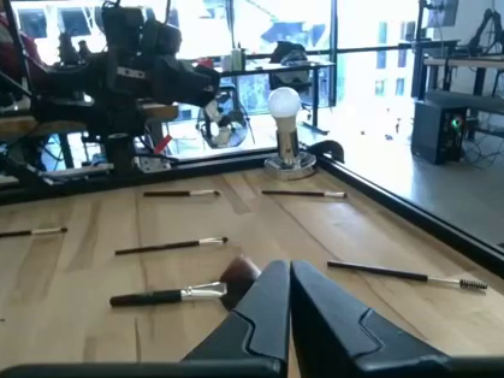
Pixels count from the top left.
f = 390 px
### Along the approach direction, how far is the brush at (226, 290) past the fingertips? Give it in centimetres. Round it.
25

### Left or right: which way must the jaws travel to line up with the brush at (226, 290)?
left

